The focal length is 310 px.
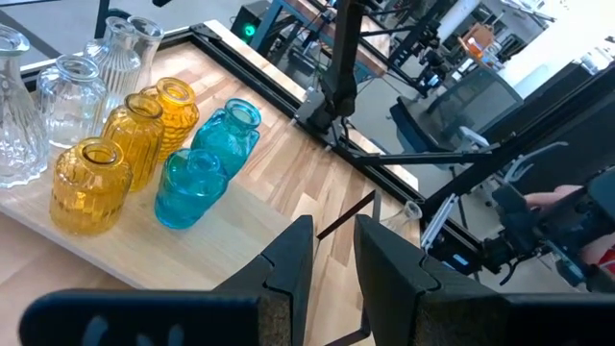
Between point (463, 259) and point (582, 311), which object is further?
point (463, 259)

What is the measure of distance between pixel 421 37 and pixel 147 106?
2.42m

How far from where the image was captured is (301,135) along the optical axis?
2.468ft

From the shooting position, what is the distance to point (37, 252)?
12.47 inches

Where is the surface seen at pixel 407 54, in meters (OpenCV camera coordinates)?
(0.686, -0.846, 2.159)

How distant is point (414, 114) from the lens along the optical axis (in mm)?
2516

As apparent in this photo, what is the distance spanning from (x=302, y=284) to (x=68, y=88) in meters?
0.36

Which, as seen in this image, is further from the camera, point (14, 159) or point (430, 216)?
point (430, 216)

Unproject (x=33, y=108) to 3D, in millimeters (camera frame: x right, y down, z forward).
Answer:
(-248, -61, 276)

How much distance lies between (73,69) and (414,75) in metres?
2.01

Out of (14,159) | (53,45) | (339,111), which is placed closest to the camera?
(14,159)

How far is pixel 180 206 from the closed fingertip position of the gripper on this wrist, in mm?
274

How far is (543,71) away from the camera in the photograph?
396.6 centimetres

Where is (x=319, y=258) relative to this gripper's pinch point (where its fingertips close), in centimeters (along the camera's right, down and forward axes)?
(0.7, 12.2, 42.6)

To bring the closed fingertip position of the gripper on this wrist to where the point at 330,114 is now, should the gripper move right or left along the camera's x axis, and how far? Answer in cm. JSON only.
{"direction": "right", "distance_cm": 4.0}

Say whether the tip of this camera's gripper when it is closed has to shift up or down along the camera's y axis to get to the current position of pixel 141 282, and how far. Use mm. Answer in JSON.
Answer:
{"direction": "down", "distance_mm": 89}

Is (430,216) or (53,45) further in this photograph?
(53,45)

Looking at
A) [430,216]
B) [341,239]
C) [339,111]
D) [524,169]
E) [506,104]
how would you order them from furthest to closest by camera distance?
[524,169] > [506,104] > [430,216] > [339,111] > [341,239]

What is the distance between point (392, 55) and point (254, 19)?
36.81 inches

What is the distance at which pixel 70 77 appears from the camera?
30.4cm

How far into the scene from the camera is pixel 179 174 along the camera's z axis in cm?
31.9

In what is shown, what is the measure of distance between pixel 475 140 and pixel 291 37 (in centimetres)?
152.9

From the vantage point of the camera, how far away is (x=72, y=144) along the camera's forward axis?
1.164ft

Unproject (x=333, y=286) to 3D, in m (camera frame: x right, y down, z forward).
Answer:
(0.040, 0.183, 0.513)

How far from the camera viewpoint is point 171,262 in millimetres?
342

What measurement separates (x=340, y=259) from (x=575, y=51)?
4.84 metres

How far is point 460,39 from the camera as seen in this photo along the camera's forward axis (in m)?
4.13
